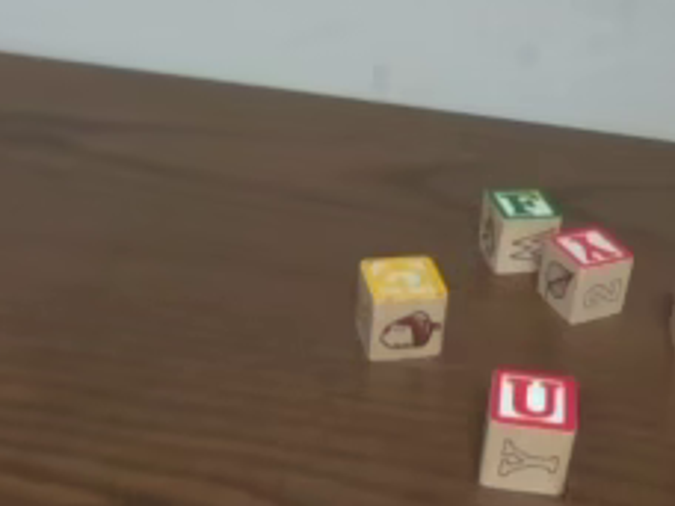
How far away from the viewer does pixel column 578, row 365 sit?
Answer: 39.3 cm
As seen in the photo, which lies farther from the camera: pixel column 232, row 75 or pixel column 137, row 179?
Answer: pixel column 232, row 75
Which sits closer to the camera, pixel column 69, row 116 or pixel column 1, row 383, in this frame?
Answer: pixel column 1, row 383
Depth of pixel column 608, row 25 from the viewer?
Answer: 57.1 cm
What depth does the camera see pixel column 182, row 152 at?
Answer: 54.1 cm
